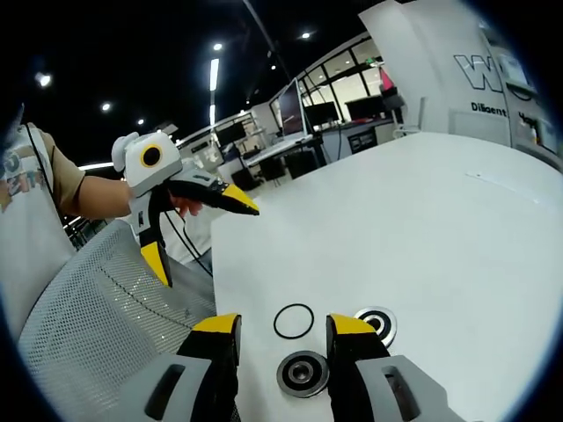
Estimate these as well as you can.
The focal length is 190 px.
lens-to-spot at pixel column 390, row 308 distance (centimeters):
14.4
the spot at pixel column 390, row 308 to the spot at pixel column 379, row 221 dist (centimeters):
15.0
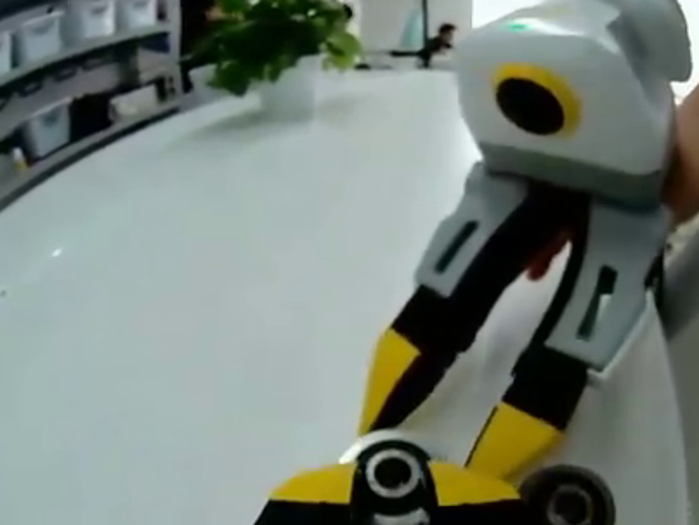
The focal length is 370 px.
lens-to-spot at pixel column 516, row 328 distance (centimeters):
19.3
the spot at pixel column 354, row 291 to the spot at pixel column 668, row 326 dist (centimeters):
23.5
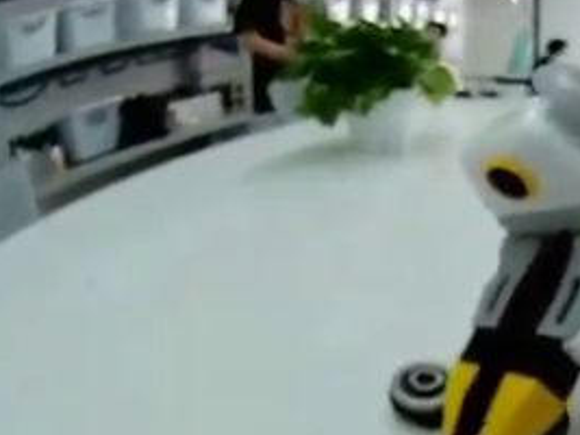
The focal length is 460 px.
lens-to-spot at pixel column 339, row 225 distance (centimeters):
56.8
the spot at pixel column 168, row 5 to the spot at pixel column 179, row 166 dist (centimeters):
143.2
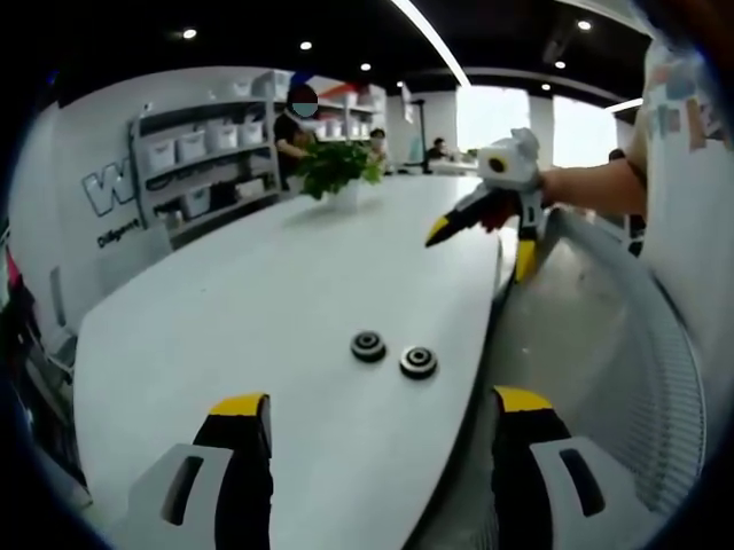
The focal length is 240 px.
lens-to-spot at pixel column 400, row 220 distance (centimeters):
78.3
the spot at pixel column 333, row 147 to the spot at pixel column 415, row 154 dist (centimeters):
148.4
